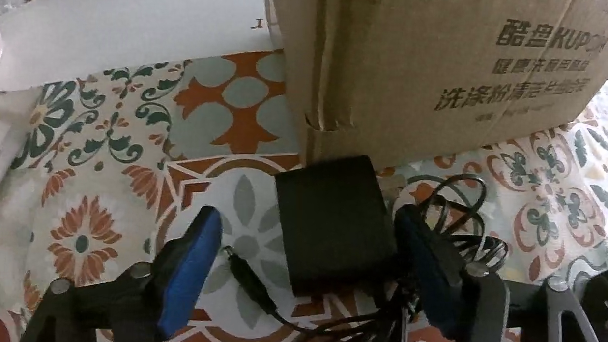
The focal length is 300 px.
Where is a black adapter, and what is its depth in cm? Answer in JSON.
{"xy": [339, 239], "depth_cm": 10.6}
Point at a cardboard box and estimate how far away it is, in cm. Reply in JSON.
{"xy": [451, 3], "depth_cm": 7.4}
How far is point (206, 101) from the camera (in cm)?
18.5
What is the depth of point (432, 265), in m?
0.076
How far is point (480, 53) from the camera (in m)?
0.094
